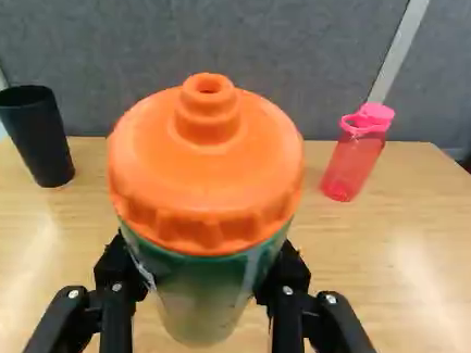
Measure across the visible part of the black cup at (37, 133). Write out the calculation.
True size: about 7.9 cm
Opposite edges: (16, 146), (61, 120)
Apparent size = sqrt((61 - 16)^2 + (146 - 120)^2) = 52 px
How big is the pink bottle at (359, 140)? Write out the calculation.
True size: about 17.1 cm
Opposite edges: (340, 200), (372, 102)
Apparent size = sqrt((372 - 340)^2 + (200 - 102)^2) = 103 px
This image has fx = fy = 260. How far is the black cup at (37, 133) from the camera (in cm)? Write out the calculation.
Depth = focal length * true size / apparent size = 260 * 7.9 / 52 = 39.5 cm
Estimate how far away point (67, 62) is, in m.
0.531
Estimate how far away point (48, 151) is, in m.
0.426
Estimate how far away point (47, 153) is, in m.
0.427
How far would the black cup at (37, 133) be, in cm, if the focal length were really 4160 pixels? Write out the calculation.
Depth = focal length * true size / apparent size = 4160 * 7.9 / 52 = 632.0 cm
